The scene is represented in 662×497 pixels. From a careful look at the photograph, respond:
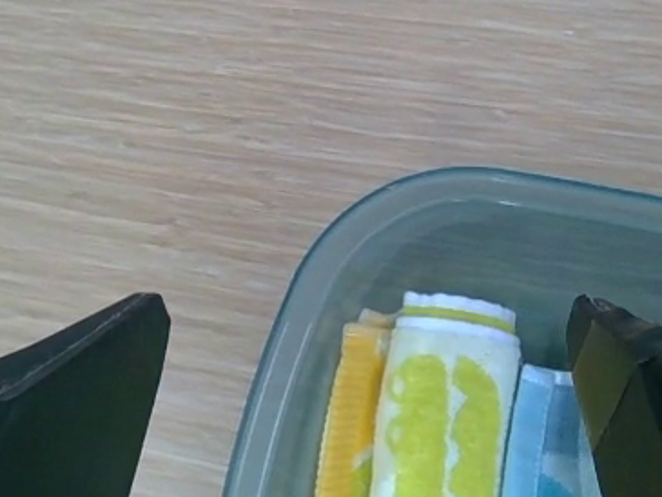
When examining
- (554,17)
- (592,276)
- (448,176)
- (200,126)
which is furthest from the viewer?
(200,126)

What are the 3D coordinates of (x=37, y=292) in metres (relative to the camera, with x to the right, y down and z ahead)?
(-0.160, 0.024, 0.398)

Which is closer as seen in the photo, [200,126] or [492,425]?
[492,425]

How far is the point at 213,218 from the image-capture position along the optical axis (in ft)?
1.26

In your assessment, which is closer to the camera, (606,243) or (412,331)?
(412,331)

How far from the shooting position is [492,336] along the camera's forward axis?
0.972 ft

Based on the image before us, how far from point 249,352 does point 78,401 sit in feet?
0.84

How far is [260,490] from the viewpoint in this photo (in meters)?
0.28

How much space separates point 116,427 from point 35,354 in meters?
0.02

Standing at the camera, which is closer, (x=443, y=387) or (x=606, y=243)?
(x=443, y=387)

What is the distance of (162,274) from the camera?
0.39m

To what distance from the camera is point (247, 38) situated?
0.40 m

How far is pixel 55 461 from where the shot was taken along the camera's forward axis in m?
0.10

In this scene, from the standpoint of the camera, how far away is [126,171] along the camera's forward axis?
15.80 inches

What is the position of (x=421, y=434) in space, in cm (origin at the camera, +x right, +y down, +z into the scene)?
(3.7, 7.6, 28.9)

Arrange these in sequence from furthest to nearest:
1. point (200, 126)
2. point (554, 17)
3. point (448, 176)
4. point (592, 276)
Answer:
point (200, 126) → point (554, 17) → point (592, 276) → point (448, 176)

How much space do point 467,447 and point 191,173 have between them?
20.8 cm

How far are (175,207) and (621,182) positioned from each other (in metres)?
0.23

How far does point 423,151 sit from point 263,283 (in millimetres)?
108

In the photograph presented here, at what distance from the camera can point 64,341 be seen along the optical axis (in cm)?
11.9

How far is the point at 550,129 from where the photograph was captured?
357 mm

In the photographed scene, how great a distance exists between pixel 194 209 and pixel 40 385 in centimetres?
29.3

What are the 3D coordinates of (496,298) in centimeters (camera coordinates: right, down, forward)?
(8.1, 2.4, 34.6)
